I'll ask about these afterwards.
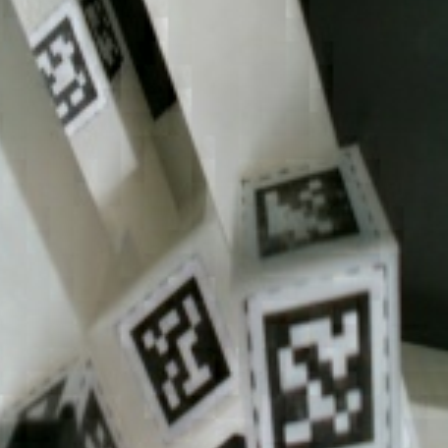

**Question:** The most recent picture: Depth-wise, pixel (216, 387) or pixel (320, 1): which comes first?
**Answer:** pixel (216, 387)

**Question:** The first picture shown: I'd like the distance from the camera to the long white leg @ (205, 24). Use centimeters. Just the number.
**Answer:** 10.5

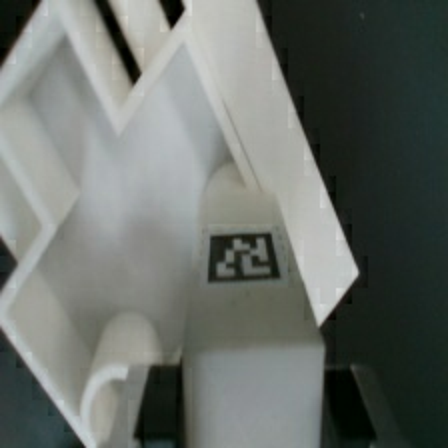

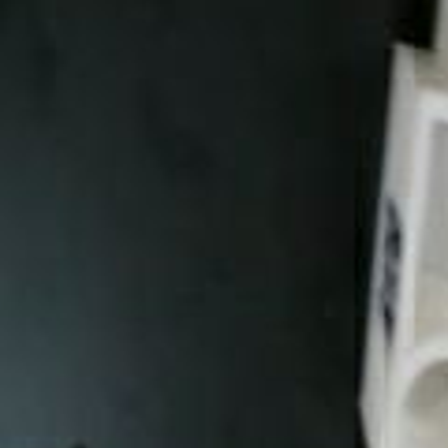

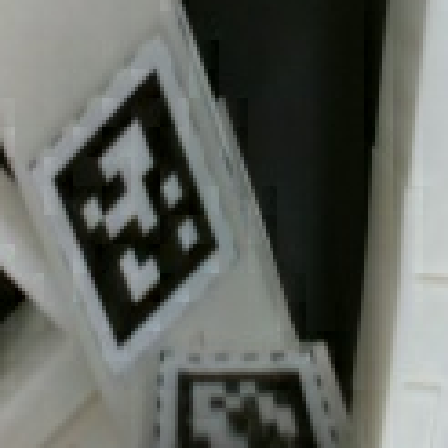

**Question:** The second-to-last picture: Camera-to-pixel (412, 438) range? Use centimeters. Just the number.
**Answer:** 17.5

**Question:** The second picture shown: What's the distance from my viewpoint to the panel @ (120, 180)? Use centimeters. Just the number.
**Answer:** 14.9

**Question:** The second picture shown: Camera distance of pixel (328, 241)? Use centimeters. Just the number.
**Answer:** 13.4

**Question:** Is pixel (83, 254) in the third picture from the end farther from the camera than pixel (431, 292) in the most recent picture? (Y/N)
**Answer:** N.

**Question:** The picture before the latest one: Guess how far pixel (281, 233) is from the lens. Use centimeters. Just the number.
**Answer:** 18.4

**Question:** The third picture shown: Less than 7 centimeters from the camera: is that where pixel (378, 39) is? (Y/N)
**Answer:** N.

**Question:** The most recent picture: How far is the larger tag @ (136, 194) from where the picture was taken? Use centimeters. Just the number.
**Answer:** 9.6

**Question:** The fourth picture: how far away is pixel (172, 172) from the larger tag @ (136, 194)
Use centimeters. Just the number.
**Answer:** 0.7

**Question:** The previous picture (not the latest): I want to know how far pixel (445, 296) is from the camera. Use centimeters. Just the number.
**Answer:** 17.0

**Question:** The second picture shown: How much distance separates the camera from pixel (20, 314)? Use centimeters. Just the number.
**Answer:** 13.7

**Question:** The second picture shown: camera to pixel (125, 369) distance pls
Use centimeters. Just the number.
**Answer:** 13.8

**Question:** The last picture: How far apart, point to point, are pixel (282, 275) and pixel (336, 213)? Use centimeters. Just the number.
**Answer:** 2.2

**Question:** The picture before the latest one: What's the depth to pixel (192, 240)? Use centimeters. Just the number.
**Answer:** 18.7

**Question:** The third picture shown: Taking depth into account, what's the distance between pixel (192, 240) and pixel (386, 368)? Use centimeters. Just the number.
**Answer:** 6.4

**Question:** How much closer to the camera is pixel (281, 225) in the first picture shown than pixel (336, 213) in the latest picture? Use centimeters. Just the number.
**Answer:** 10.3

